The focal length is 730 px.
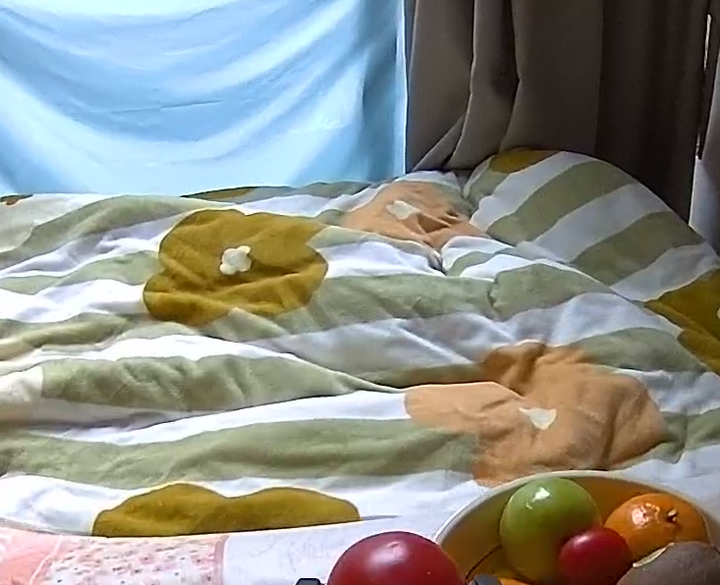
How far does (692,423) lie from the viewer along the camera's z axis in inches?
29.70

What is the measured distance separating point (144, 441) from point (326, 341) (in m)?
0.246

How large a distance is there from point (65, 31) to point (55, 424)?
92.9 centimetres

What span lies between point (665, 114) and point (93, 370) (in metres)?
1.187

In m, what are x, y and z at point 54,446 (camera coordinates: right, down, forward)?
(-0.342, 0.159, 0.754)

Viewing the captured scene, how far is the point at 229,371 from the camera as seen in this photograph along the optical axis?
32.85 inches

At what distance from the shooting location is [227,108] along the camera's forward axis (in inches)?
58.28

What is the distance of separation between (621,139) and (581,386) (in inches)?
31.92

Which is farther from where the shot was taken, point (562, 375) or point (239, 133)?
point (239, 133)

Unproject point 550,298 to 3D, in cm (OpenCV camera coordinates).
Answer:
(24.3, 0.4, 92.3)

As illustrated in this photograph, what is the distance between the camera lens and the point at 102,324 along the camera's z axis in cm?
92.8

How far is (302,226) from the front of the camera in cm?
103.3

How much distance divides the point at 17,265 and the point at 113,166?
0.442 m

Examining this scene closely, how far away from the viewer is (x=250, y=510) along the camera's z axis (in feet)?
2.144

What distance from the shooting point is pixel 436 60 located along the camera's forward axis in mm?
1291

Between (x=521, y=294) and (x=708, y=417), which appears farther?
(x=521, y=294)

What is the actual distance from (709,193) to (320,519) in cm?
115.2

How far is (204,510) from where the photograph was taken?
2.161ft

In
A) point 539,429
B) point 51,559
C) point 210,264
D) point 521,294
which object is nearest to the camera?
point 51,559

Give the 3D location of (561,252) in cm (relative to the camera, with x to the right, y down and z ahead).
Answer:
(31.4, -6.8, 112.6)

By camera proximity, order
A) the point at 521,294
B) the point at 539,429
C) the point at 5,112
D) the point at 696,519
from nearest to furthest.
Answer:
the point at 696,519
the point at 539,429
the point at 521,294
the point at 5,112

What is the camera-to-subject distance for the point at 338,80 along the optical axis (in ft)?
4.914

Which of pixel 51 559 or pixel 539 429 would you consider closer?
pixel 51 559
